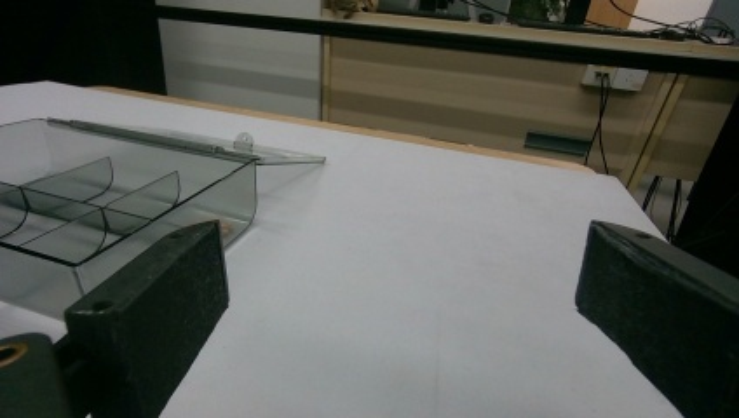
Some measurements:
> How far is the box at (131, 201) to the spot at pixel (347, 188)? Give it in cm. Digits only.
15.4
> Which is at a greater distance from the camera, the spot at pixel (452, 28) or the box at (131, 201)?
spot at pixel (452, 28)
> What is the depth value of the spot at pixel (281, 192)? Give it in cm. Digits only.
29.7
